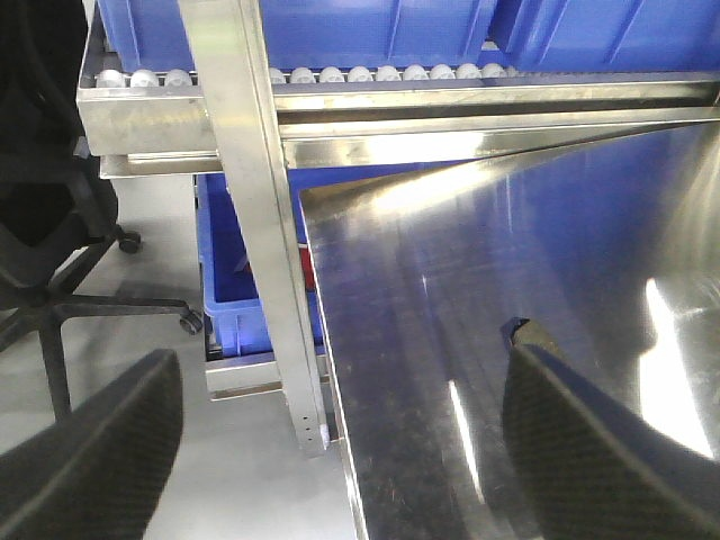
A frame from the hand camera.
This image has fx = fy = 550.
<question>is the point at (438, 495) further away than 90 cm from cam
Return JSON.</question>
<answer>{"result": false}</answer>
<question>is the camera less than 40 cm away from the point at (269, 29)
Return JSON.</question>
<answer>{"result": false}</answer>
<question>What distance is the point at (687, 380) from the camera at? (in cm) Return JSON.</question>
<answer>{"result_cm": 45.3}</answer>
<question>Is distance camera to the point at (326, 66) smaller than 97 cm? Return JSON.</question>
<answer>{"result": true}</answer>
<question>The point at (671, 132) — depth? (in cm) Return JSON.</question>
<answer>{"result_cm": 66.6}</answer>
